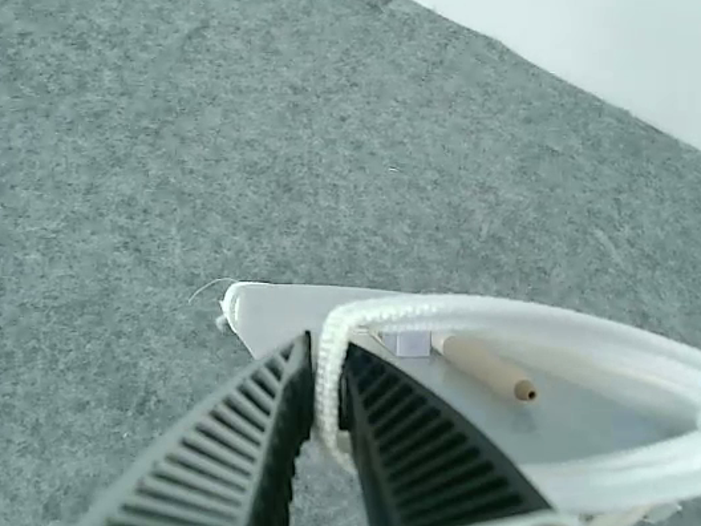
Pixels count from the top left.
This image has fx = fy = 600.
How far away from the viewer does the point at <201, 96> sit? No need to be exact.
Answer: Approximately 14 inches
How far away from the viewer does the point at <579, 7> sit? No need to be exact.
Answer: Approximately 16 inches
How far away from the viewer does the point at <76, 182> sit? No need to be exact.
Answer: Approximately 13 inches
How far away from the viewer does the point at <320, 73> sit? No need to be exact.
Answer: Approximately 15 inches
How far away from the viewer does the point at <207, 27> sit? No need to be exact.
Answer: Approximately 15 inches
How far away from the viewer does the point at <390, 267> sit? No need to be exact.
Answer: Approximately 13 inches
